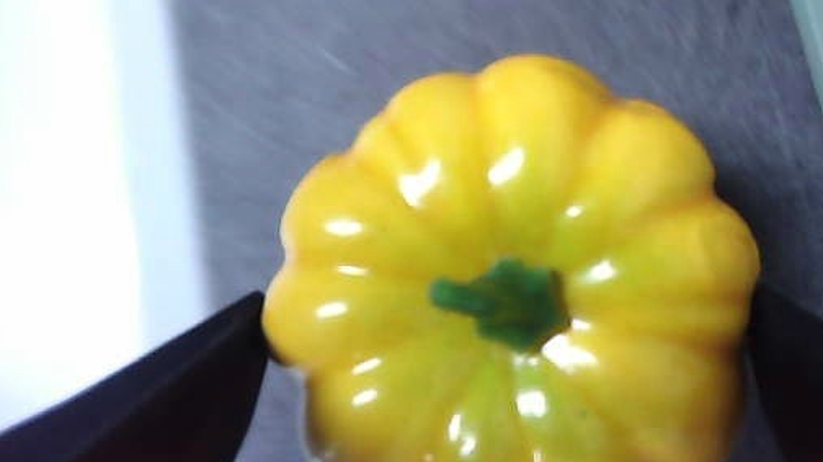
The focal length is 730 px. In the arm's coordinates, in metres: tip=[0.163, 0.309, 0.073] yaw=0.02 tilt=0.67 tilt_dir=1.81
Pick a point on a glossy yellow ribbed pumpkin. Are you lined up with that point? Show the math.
Glossy yellow ribbed pumpkin: at (511, 302)
Where the gripper would land if it went straight down: (513, 314)
Gap right in the picture ~ 0.004 m
Gap up in the picture ~ 0.001 m
Picture right, in the arm's axes = (cos(yaw), sin(yaw)) = (cos(0.02), sin(0.02)) = (1.000, 0.020)
Picture up, in the arm's axes = (-sin(yaw), cos(yaw)) = (-0.020, 1.000)
Move = gap right * picture right + gap up * picture up = 0.004 * (1.000, 0.020) + 0.001 * (-0.020, 1.000) = (0.004, 0.001) m
Goal = tip + move = (0.163, 0.309) + (0.004, 0.001) = (0.167, 0.310) m
Distance to move = sqrt(0.004**2 + 0.001**2) = 0.004 m
Lined up (within 0.02 m)? 0.004 < 0.02, so yes
